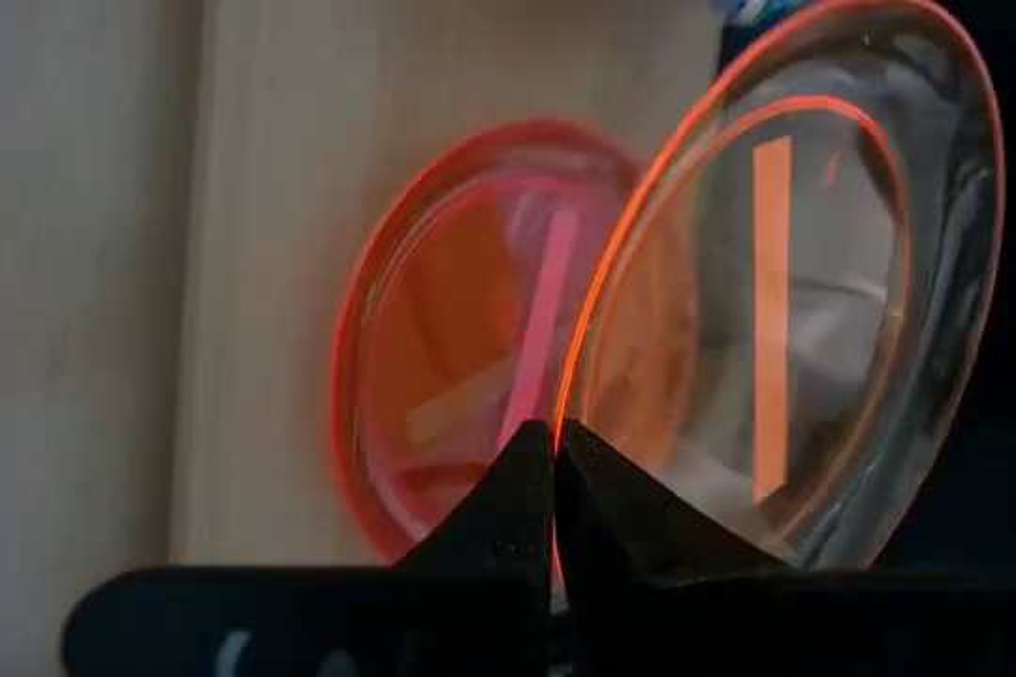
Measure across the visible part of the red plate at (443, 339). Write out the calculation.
True span ≈ 14.4 cm
Edge pixels: (374, 545), (534, 118)
Apparent span = sqrt((534 - 374)^2 + (545 - 118)^2) = 456 px
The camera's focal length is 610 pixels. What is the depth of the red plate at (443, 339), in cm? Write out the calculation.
Depth = focal length * true span / apparent span = 610 * 14.4 / 456 = 19.3 cm
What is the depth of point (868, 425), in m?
0.170
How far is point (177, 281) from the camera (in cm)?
18.1
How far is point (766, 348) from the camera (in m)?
0.158
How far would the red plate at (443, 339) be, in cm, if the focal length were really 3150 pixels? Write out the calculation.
Depth = focal length * true span / apparent span = 3150 * 14.4 / 456 = 99.5 cm
